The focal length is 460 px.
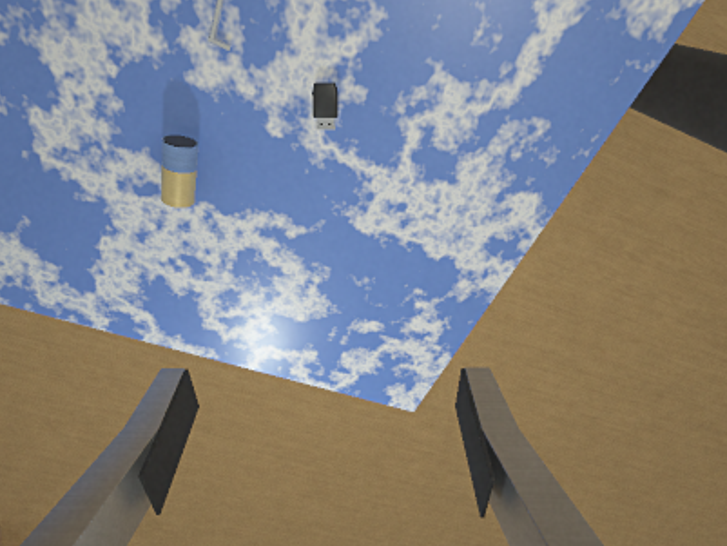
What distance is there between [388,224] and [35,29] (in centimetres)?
29.4

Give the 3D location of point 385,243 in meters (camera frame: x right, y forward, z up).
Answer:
(0.019, 0.418, 0.026)

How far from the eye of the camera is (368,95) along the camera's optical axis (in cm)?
34.9

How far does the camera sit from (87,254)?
0.408 meters

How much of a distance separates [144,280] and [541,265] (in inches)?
44.37

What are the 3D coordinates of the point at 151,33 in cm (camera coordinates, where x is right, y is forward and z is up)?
(-14.8, 31.9, 16.6)

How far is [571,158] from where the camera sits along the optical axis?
384 millimetres

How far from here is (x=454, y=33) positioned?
33.0 cm

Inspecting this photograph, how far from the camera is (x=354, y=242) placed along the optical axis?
1.362 ft

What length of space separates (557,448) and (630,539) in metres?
0.863

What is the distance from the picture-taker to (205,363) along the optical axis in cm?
145.0

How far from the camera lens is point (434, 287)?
44.6 centimetres

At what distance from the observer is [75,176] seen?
0.369 metres

